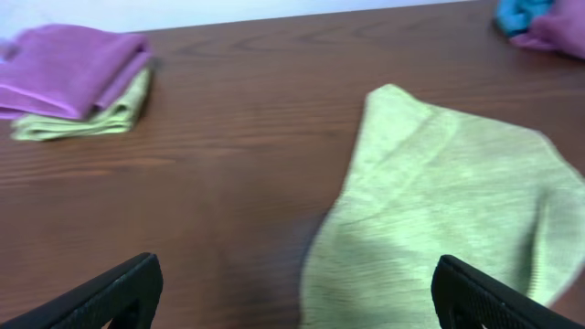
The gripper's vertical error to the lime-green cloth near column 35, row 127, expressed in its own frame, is 3 centimeters down.
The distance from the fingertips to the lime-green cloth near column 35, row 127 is 35 centimeters.
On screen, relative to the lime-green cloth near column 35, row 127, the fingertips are lower.
